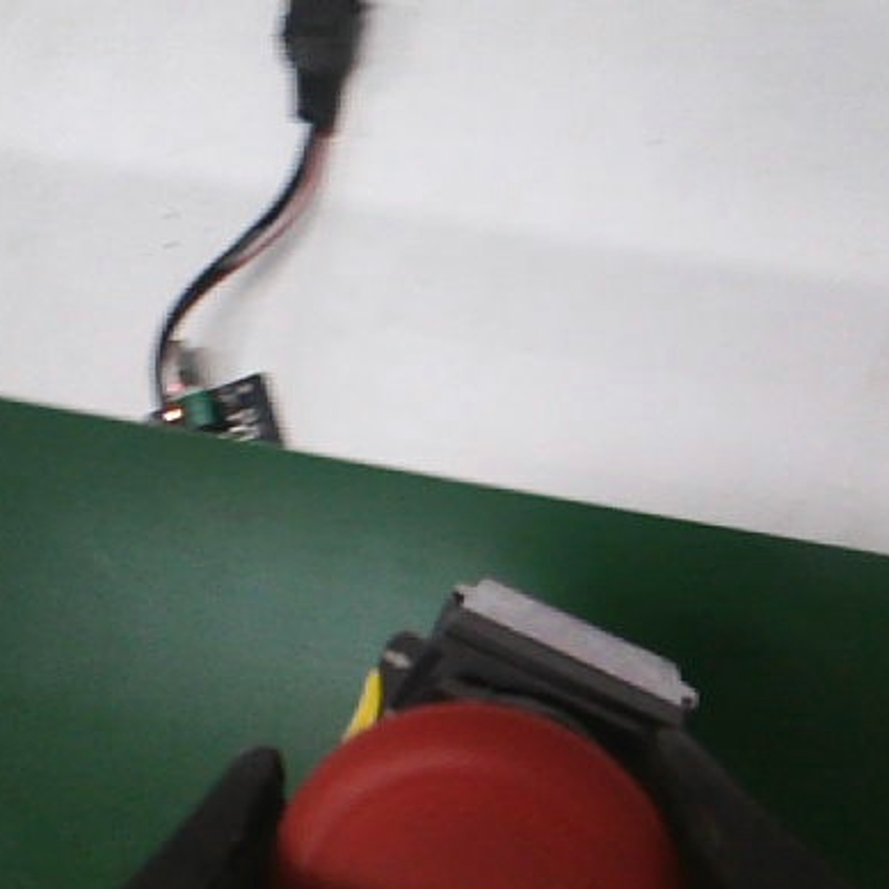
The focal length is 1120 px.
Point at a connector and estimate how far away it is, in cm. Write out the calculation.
Pixel: (314, 44)
Edges: (286, 57), (352, 68)
Size in the image = √((352 - 286)² + (68 - 57)²) = 67 px
Real size ≈ 1.8 cm
Distance = focal length × real size / size in the image = 1120 × 1.8 / 67 = 30.1 cm
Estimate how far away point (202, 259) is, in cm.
31.8
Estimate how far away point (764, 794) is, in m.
0.23
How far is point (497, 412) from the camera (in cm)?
30.5
